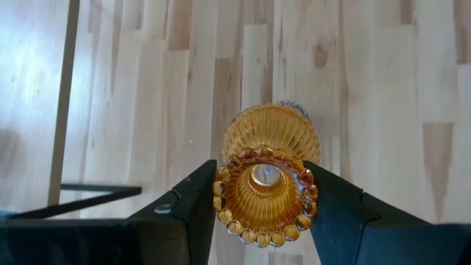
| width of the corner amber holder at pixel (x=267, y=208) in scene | 36mm |
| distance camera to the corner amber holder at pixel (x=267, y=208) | 91mm |
